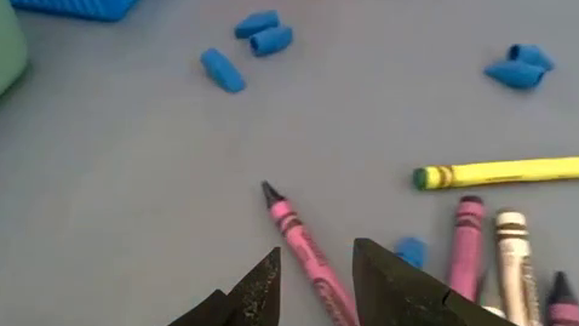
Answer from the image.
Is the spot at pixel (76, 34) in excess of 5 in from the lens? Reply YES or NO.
YES
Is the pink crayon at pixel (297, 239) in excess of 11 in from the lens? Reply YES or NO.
NO
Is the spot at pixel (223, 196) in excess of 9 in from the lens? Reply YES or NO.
NO
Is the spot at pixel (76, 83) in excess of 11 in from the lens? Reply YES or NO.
NO
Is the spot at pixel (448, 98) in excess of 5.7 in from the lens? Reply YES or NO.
YES
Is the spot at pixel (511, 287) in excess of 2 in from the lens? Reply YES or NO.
YES
